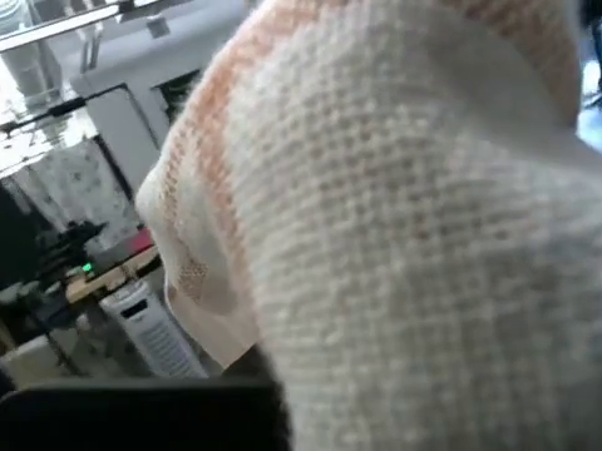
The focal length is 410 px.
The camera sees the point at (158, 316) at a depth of 1.7 m.
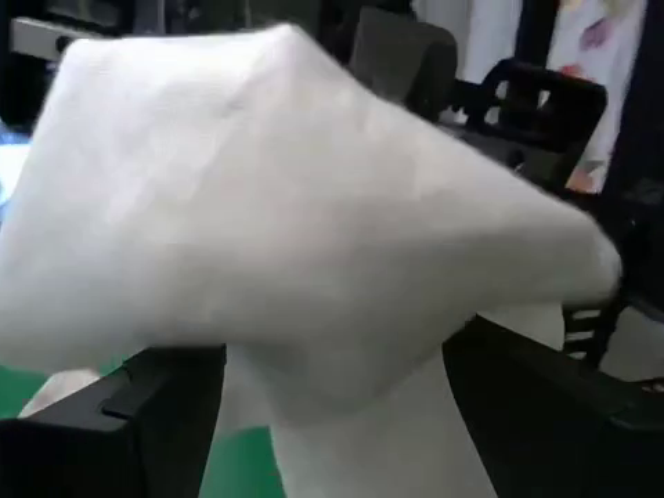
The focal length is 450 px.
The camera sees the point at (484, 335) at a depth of 0.1 m.
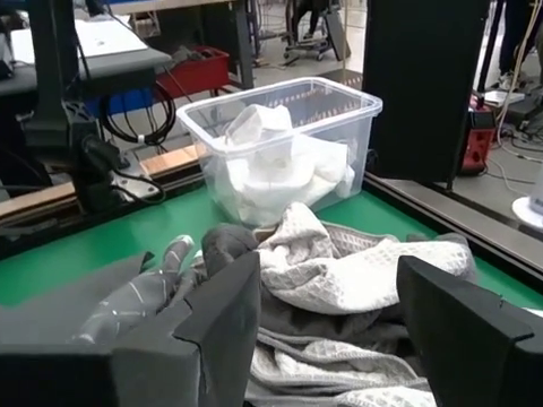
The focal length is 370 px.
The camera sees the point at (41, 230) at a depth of 0.5 m.
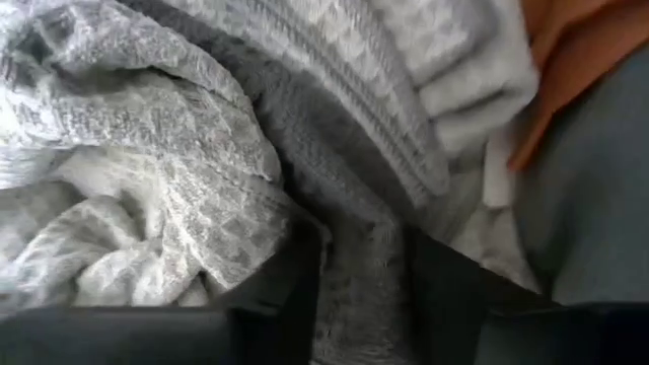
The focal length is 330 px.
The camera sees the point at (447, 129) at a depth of 0.1 m.
